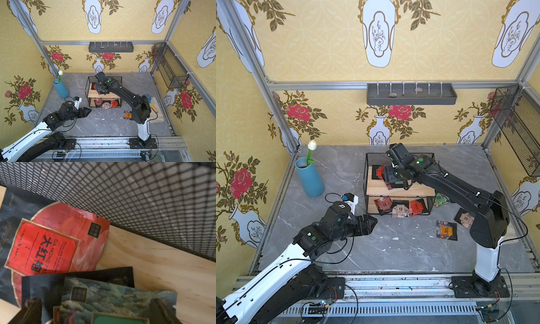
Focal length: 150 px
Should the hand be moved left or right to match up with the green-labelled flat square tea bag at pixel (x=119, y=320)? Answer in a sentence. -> To center on the green-labelled flat square tea bag at pixel (x=119, y=320), the arm must translate right.
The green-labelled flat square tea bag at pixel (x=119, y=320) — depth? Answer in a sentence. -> From where the picture was taken, the green-labelled flat square tea bag at pixel (x=119, y=320) is about 96 millimeters away.
